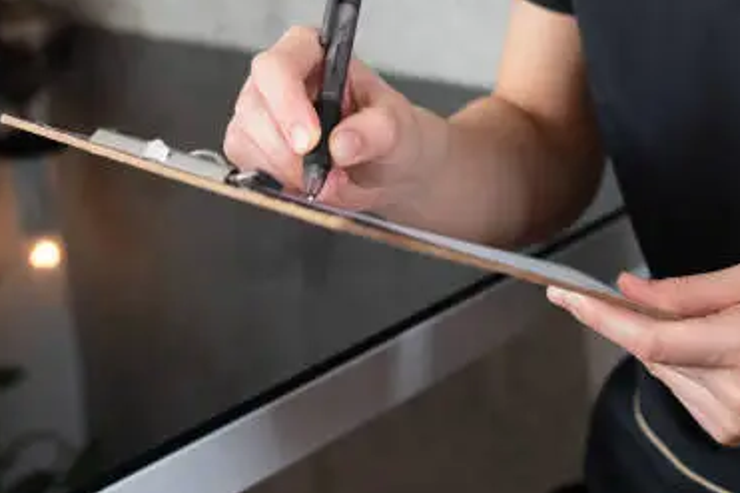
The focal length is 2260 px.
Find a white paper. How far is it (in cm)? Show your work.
Pixel: (483, 254)
Opposite edges: (308, 202), (619, 294)
Size in pixels = sqrt((619 - 308)**2 + (294 - 202)**2) = 324 px
Physical size ~ 15.2 cm
Distance = focal length * physical size / size in pixels = 2260 * 15.2 / 324 = 106.0 cm
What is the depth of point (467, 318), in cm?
147.5
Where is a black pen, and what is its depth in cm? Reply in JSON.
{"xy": [334, 72], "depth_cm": 117.2}
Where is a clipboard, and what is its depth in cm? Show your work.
Pixel: (318, 210)
Opposite edges: (0, 120), (653, 312)
Size in pixels = sqrt((653 - 0)**2 + (312 - 120)**2) = 681 px
Physical size ~ 33.0 cm
Distance = focal length * physical size / size in pixels = 2260 * 33.0 / 681 = 109.5 cm
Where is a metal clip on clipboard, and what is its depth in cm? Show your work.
Pixel: (188, 160)
Opposite edges: (92, 134), (280, 188)
Size in pixels = sqrt((280 - 92)**2 + (188 - 134)**2) = 196 px
Physical size ~ 9.7 cm
Distance = focal length * physical size / size in pixels = 2260 * 9.7 / 196 = 111.8 cm
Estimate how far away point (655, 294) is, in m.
1.10
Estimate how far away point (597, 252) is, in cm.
157.4
